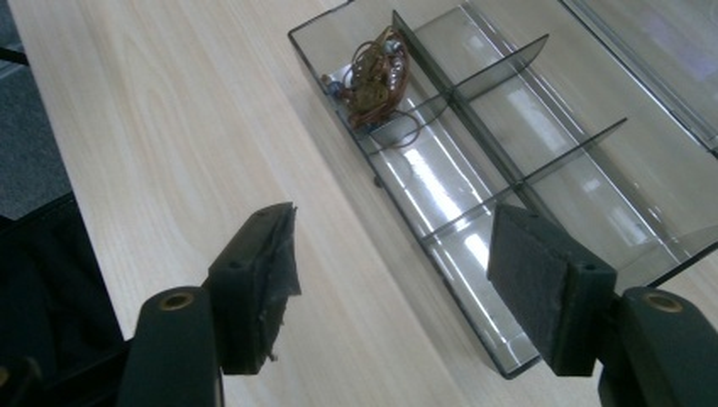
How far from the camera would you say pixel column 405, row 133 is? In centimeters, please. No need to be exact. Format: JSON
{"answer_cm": 20}
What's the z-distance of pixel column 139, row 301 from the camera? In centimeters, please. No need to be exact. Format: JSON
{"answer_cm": 20}
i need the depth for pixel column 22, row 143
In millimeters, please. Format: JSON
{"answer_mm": 1035}
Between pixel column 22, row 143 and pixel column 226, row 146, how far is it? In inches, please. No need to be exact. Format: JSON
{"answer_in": 47}
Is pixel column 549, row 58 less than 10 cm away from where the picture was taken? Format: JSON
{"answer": false}
